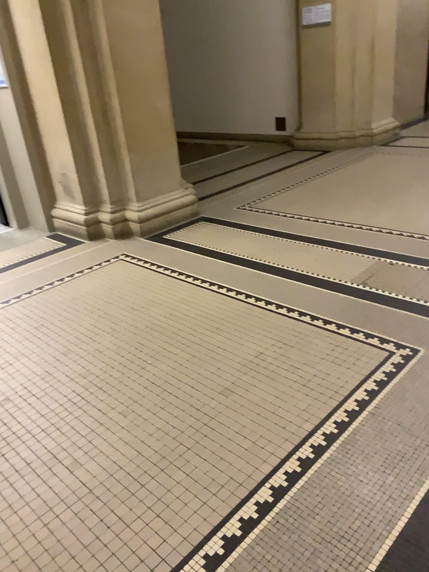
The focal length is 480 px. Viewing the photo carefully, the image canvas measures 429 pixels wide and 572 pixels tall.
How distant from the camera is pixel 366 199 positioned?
437 cm

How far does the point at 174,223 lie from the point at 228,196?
2.69ft

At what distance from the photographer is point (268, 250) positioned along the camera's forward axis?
3.56m

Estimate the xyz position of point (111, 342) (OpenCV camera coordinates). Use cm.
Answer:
(-55, 34, 258)

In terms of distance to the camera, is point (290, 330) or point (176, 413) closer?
point (176, 413)

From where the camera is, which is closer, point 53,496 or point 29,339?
point 53,496

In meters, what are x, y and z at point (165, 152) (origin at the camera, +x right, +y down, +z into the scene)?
(-0.42, -1.12, 4.17)

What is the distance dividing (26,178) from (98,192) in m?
0.87

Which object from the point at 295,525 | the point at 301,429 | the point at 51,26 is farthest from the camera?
the point at 51,26

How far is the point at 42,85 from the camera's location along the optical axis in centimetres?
398

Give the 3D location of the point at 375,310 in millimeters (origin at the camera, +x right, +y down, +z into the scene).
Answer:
(889, 169, 2609)

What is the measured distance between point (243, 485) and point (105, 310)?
1587mm

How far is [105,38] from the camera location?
3611 millimetres

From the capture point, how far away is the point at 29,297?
321cm

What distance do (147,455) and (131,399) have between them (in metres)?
0.36

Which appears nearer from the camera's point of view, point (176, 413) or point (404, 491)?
point (404, 491)

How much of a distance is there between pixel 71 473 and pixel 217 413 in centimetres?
60

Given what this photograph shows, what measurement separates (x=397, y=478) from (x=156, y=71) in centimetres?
352

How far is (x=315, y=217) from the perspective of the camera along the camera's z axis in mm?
4113

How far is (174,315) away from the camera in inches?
110

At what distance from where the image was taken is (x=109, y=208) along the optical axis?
4.19 m

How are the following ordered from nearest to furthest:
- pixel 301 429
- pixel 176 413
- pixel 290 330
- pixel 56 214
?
pixel 301 429
pixel 176 413
pixel 290 330
pixel 56 214

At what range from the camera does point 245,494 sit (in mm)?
1500
